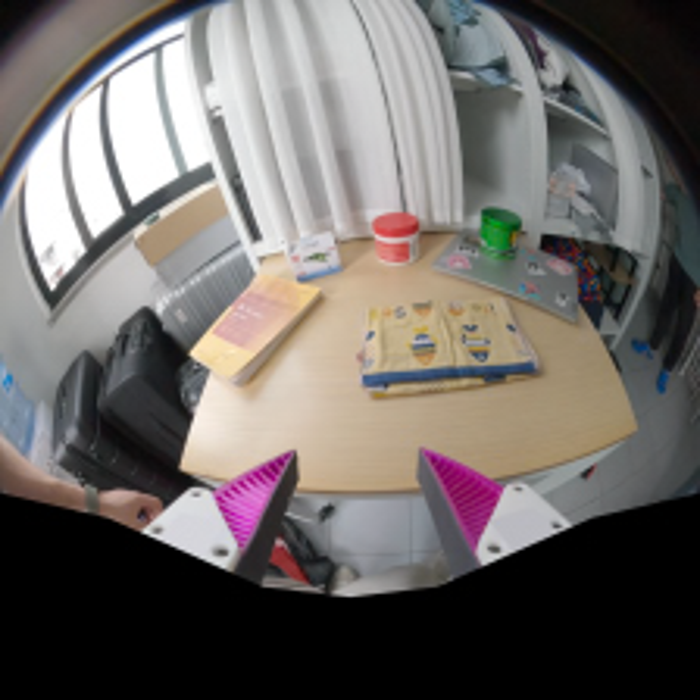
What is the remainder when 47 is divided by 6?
5

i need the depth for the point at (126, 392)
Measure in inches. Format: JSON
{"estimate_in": 23.1}

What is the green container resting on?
A grey laptop with stickers

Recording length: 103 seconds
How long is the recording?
103 seconds

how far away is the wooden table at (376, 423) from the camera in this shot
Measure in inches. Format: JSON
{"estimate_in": 13.0}

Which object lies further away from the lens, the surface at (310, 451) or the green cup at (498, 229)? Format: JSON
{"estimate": "green cup at (498, 229)"}

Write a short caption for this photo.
Gripper facing a cluttered wooden table

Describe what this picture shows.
A gripper with pink-lined jaws faces a light wooden table holding several household items, with suitcases, a window and white curtains around it.

